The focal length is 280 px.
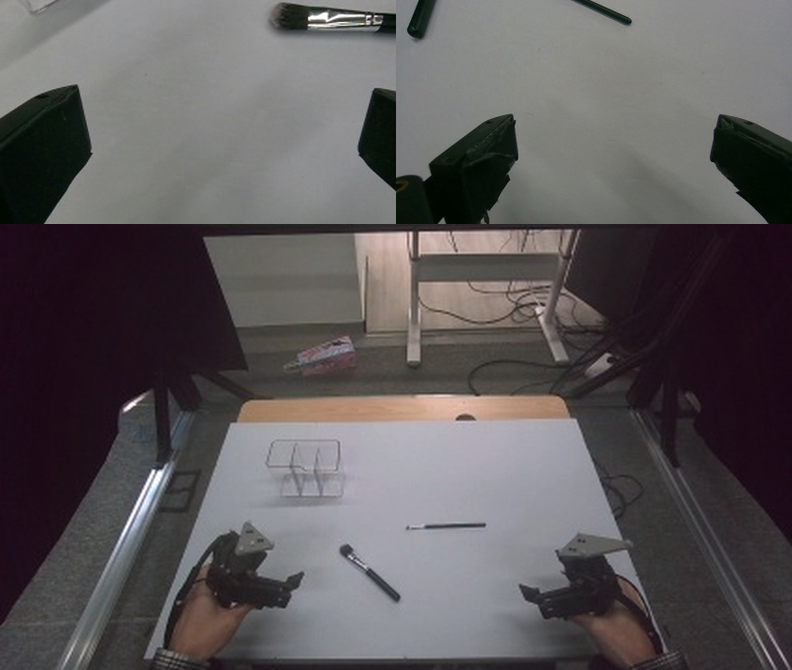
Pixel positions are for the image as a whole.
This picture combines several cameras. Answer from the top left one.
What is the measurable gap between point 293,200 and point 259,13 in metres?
0.13

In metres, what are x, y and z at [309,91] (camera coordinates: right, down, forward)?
(0.071, -0.013, 0.176)

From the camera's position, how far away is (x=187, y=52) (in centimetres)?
19.4

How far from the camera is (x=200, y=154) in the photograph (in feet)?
0.55

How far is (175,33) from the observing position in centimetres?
20.0

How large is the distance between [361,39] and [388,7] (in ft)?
0.11

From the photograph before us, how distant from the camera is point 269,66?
0.18 meters

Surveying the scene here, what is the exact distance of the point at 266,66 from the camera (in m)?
0.18

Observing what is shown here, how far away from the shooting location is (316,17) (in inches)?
7.49

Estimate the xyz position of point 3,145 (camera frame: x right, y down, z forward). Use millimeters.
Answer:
(-40, 7, 58)

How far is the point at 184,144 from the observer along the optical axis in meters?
0.17

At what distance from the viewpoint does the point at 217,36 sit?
0.644 feet

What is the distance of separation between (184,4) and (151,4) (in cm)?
2.4

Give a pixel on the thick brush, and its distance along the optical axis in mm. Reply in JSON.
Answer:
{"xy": [373, 21], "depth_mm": 185}

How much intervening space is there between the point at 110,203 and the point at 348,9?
202 millimetres

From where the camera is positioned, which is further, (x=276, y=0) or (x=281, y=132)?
(x=276, y=0)

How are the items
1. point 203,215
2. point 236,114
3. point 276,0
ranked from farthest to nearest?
point 276,0, point 236,114, point 203,215

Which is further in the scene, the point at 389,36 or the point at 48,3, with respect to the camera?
the point at 48,3
